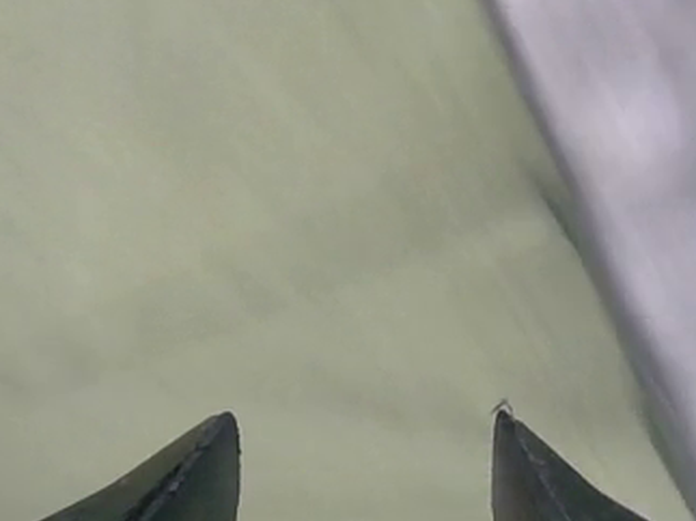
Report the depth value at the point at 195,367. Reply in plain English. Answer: Close to 267 millimetres.
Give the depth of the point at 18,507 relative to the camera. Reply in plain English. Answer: 317 millimetres or so.
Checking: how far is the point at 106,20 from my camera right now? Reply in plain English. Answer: 239 millimetres, roughly.
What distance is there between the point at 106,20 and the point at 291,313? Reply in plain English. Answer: approx 95 millimetres
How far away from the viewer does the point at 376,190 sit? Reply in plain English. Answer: Depth: 227 millimetres.
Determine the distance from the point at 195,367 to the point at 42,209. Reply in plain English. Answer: It comes to 67 millimetres.
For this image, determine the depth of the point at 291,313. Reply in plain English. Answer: Maybe 248 millimetres.
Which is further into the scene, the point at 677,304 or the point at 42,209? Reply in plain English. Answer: the point at 42,209
